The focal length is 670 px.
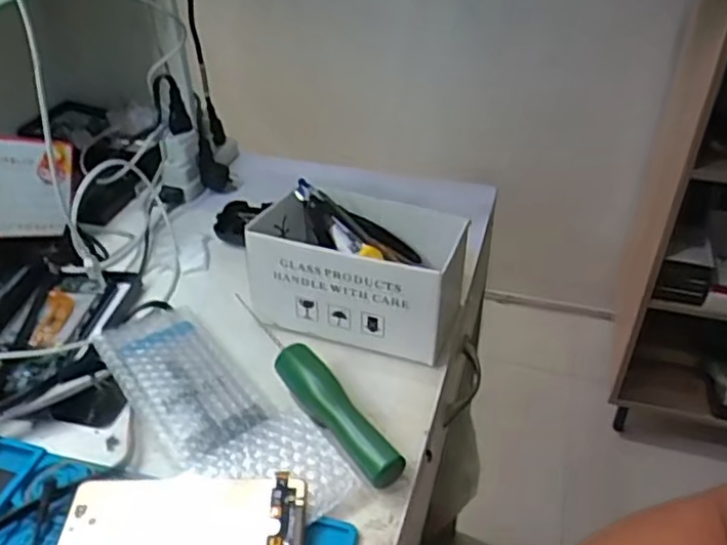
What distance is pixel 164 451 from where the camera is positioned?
1.642ft

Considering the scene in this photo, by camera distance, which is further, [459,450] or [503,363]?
[503,363]

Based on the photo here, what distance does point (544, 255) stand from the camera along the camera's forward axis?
68.40 inches

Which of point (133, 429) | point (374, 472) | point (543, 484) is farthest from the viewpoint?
point (543, 484)

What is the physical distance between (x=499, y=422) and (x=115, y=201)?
946mm

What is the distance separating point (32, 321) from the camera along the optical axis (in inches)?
24.09

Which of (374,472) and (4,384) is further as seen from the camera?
(4,384)

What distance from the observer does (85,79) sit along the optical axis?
936 millimetres

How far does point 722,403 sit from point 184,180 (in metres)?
1.089

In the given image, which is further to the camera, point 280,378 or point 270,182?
point 270,182

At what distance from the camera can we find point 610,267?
174.5cm

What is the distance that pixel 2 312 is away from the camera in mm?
636

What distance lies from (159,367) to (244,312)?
0.301ft

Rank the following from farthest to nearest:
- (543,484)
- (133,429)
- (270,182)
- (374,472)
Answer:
(543,484) → (270,182) → (133,429) → (374,472)

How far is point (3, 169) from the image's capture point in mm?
628

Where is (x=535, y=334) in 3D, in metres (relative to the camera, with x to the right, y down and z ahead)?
(0.426, 0.153, 1.661)

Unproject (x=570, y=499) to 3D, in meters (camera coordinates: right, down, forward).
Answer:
(0.436, 0.478, 1.414)

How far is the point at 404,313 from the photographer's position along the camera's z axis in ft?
1.817

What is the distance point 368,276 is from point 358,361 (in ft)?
0.282

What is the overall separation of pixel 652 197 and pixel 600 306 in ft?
1.601

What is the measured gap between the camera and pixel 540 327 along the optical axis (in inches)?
66.26

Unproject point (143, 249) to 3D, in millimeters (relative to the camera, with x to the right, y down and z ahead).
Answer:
(-235, -25, 717)

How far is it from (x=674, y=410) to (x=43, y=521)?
1265 mm
